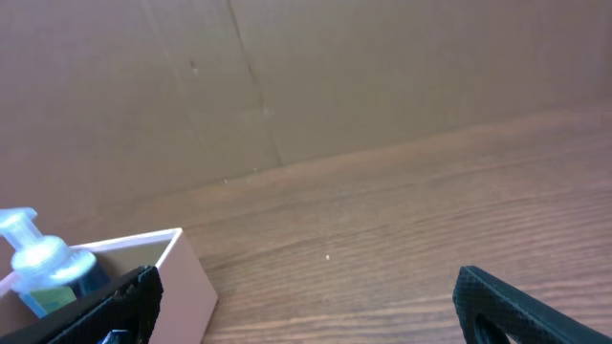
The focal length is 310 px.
**How much up-down offset separates the box near x=182, y=292 from the TCP's approach line in the tool frame? Tell me briefly.**
Jog 155 millimeters down.

**How far would my fingertips travel in a straight line to get to the soap pump bottle near x=60, y=272? Tell me briefly.**
My estimate: 316 millimeters.

**Project the fingertip-to-box near x=182, y=292 vector onto the approach axis: how long is it? Tell me briefly.**
145 millimeters ahead.

